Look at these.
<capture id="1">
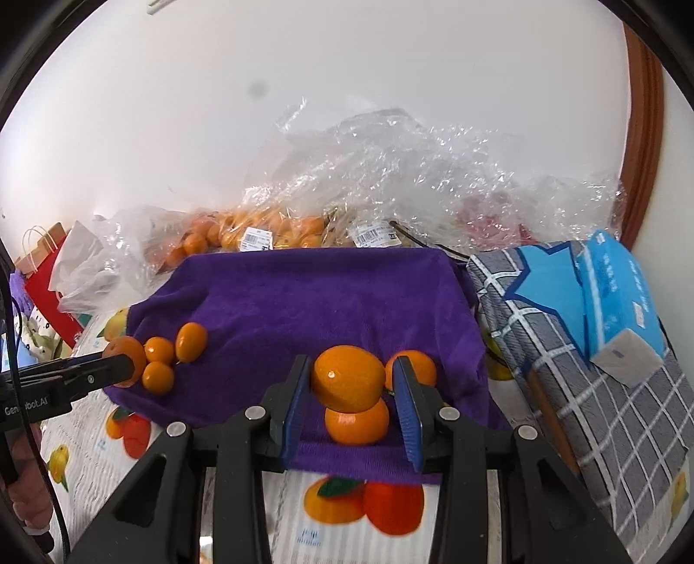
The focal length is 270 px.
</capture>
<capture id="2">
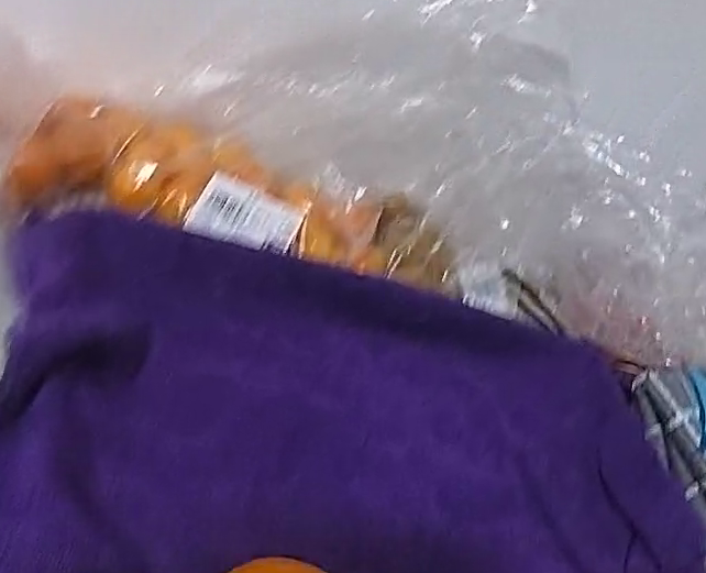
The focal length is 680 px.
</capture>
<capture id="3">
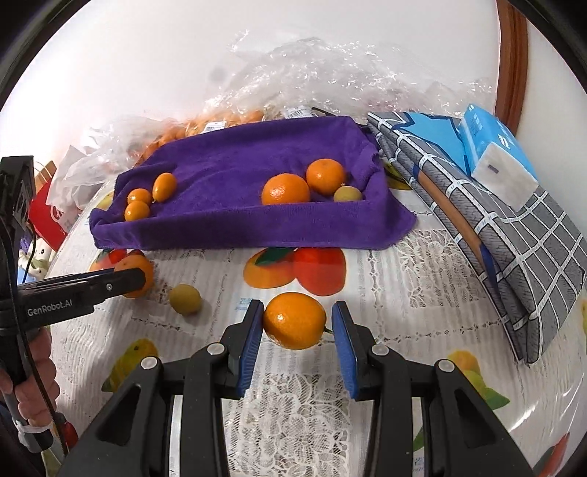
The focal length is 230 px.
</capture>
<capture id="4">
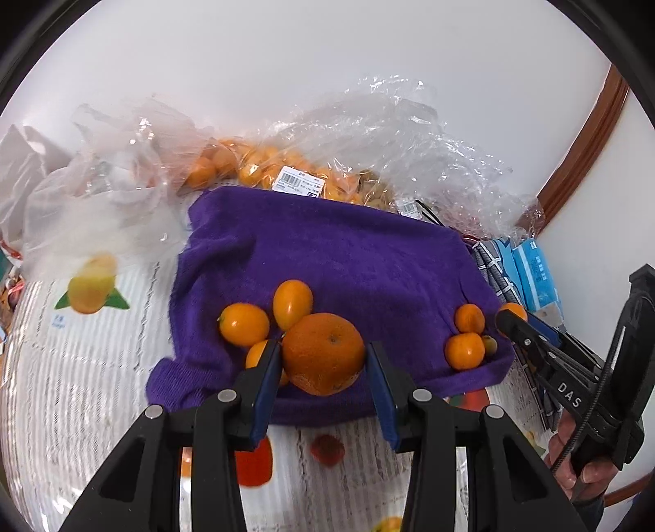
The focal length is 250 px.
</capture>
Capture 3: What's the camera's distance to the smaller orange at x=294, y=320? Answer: 0.105 m.
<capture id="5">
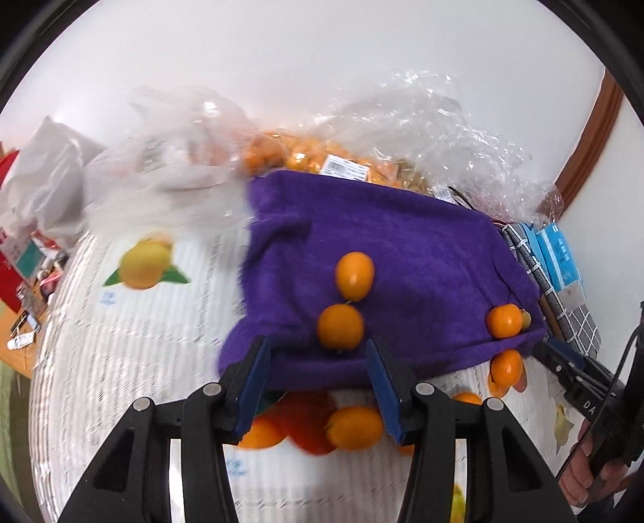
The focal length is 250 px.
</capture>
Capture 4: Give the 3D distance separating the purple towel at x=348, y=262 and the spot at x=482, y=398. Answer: 0.224 m.
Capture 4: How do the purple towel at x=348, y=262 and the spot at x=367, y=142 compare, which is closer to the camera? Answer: The purple towel at x=348, y=262.
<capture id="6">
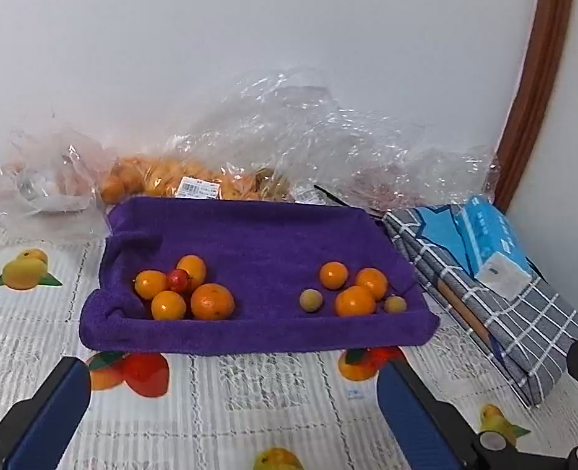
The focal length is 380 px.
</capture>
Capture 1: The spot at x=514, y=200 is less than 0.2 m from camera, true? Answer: No.
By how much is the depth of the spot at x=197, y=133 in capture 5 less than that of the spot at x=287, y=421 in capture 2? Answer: 0.142 m.
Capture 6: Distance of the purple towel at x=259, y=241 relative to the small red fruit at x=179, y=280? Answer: 0.156 m.
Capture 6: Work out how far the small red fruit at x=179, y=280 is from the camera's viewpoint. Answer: 0.353 m.
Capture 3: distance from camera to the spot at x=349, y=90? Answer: 0.328 m.
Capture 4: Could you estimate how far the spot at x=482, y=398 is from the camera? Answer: 0.225 m.
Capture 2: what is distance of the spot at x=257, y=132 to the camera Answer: 0.411 m.
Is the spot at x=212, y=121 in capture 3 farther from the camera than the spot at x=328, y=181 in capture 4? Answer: Yes.
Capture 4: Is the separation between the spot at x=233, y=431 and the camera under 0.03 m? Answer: No.
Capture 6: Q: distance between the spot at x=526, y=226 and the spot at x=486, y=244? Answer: 0.338 m.
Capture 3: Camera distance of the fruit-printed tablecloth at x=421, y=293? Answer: 0.152 m.
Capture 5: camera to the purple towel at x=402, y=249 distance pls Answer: 0.265 m.
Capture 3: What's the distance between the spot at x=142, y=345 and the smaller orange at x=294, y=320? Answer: 0.145 m.
